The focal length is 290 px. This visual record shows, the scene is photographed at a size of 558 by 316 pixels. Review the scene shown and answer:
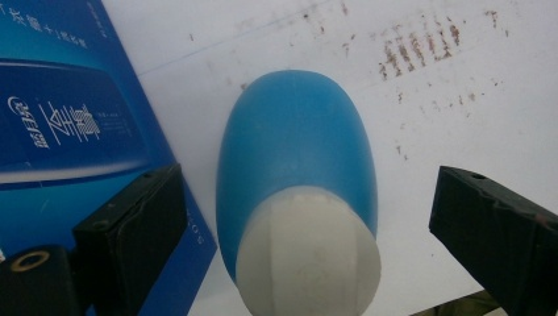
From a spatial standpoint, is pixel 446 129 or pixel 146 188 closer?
pixel 146 188

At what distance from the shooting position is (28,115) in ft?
0.37

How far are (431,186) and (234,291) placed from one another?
20.7 centimetres

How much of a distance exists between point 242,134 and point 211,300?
239 mm

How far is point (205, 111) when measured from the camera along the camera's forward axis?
0.790ft

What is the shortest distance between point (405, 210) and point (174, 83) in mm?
232

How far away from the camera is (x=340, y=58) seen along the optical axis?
238mm

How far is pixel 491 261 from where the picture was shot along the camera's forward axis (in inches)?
2.85

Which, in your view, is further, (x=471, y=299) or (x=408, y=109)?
(x=471, y=299)

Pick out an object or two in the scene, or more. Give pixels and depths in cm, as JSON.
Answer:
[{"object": "blue box wall", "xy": [65, 132], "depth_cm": 12.9}]

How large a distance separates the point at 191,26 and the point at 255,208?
0.21 meters

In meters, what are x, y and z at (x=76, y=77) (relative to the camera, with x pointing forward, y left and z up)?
(0.153, 0.109, 0.044)

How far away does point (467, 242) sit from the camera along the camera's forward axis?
0.08 meters

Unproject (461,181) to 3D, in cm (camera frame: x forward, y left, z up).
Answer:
(8.1, -5.2, -0.6)

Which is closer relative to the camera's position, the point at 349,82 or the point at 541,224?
the point at 541,224

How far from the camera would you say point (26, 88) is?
11.6 cm

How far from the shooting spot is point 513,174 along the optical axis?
260 millimetres

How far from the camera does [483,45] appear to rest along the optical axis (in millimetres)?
240
